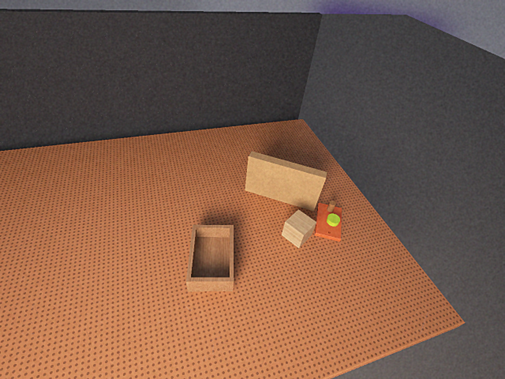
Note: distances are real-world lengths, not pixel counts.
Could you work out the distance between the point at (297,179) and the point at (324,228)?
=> Around 5.2 in
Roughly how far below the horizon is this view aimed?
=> Around 45°
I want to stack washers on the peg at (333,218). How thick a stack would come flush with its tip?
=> Around 0.4 in
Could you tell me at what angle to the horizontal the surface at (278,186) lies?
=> Around 90°
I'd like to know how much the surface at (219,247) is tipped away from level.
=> Around 0°
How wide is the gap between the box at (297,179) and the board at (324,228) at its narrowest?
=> Around 0.3 in
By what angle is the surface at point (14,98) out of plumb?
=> Around 0°
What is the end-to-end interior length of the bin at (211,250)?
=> Around 4.4 in
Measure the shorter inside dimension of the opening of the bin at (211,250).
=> Around 2.8 in
